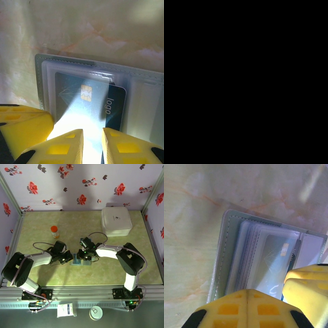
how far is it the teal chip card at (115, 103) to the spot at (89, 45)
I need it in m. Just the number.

0.04

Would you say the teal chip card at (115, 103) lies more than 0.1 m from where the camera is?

no

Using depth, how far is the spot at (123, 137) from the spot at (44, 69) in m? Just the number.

0.08

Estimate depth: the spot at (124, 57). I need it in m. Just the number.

0.08

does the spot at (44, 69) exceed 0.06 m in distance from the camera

yes

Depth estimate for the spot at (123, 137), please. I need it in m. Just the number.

0.07

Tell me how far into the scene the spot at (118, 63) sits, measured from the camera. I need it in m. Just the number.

0.09

